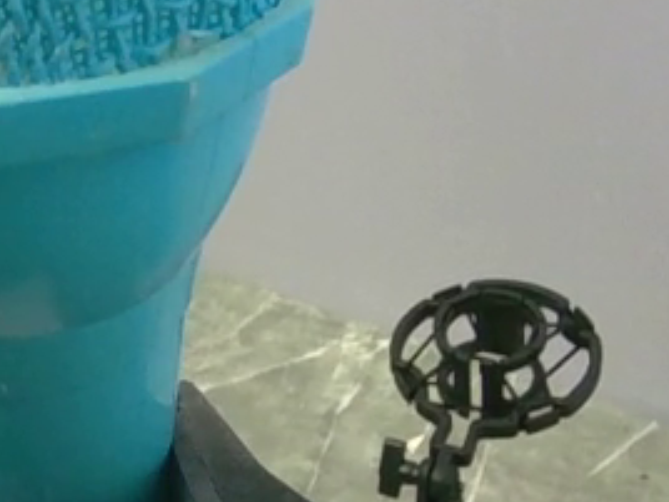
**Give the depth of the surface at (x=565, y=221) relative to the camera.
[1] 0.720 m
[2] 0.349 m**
[1] 0.720 m

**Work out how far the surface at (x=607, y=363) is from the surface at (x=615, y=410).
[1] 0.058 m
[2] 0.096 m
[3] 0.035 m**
[3] 0.035 m

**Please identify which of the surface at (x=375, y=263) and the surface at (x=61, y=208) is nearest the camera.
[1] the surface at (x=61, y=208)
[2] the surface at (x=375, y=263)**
[1] the surface at (x=61, y=208)

